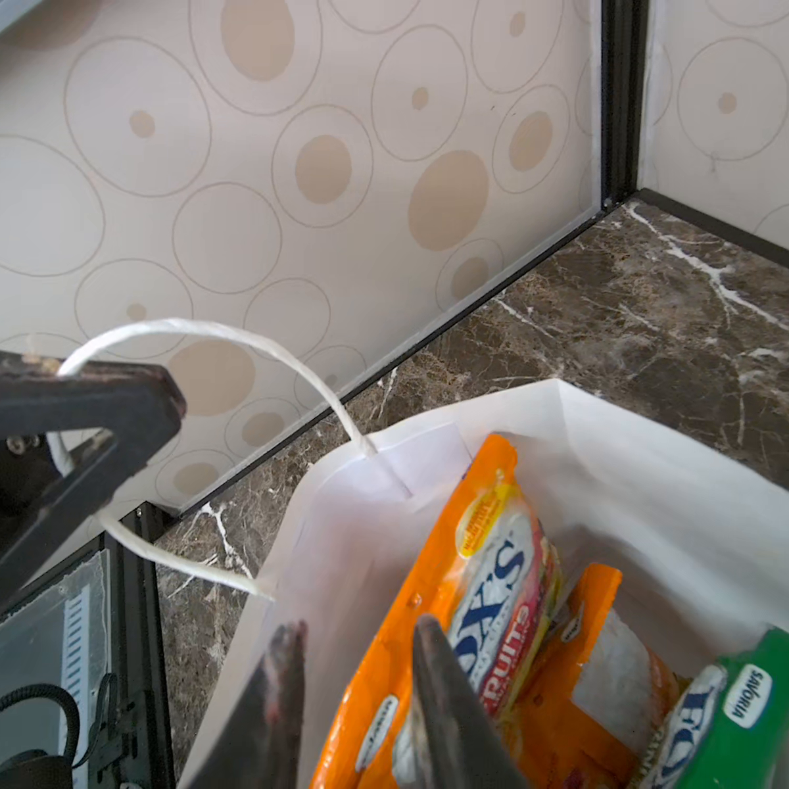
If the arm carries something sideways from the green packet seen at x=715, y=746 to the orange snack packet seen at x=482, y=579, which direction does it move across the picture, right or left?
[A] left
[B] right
A
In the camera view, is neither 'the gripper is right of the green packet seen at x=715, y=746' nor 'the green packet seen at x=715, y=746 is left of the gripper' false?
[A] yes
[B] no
B
